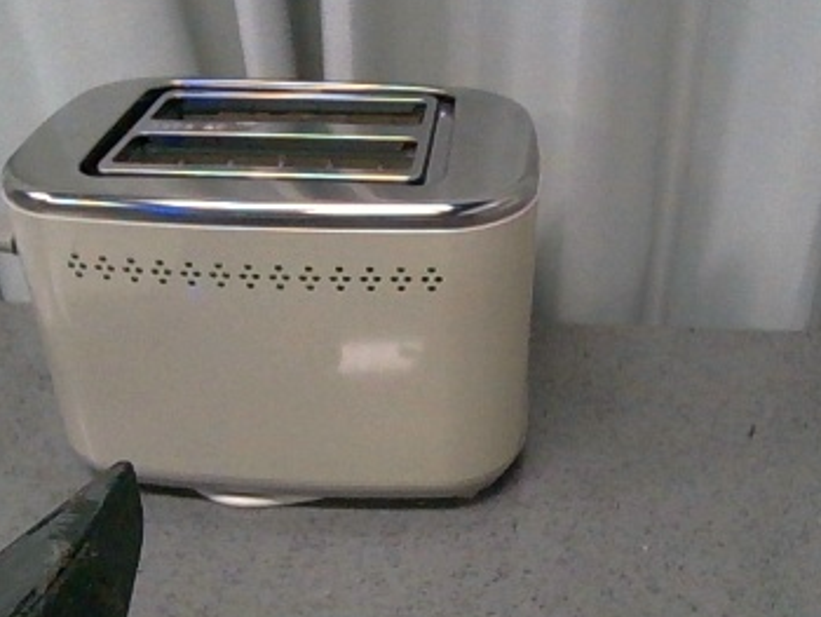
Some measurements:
If the camera-carrying gripper advances 400 mm, do the fingertips travel past the point even with the toaster? -> Yes.
To close up the space between the gripper and the toaster, which way should the gripper move sideways? -> Left.
